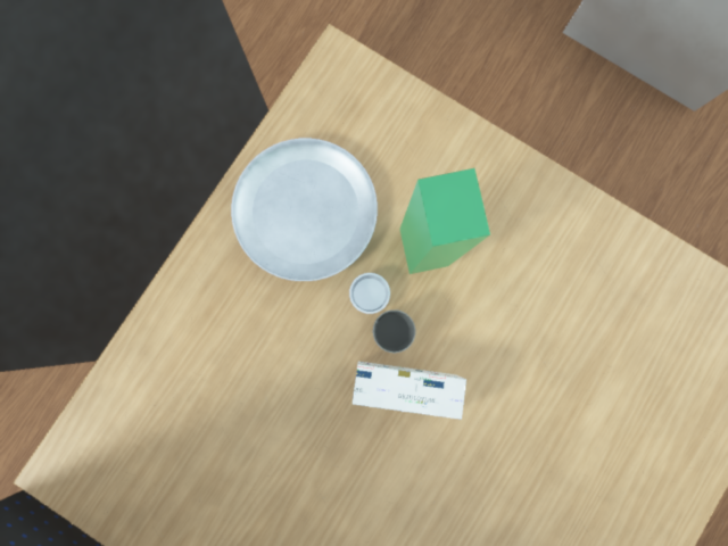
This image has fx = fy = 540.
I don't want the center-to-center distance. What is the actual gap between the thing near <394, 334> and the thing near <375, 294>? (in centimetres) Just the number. 0.6
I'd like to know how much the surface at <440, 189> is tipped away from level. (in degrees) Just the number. 0
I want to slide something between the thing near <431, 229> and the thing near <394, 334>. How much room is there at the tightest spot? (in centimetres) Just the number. 5.4
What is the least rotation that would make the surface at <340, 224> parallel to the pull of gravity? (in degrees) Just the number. 90
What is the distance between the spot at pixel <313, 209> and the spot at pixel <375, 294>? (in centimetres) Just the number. 14.6
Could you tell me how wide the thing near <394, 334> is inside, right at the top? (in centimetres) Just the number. 5.2
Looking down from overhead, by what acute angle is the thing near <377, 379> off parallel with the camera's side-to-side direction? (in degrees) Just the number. 8
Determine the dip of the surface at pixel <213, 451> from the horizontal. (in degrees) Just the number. 0
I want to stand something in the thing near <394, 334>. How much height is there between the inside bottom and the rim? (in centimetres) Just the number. 4.4
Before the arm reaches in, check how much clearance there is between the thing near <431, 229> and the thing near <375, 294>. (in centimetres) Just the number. 3.5
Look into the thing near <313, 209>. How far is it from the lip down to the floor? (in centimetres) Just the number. 1.7
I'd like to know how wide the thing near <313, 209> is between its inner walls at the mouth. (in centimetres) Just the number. 19.5
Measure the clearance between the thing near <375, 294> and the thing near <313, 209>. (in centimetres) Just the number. 2.0
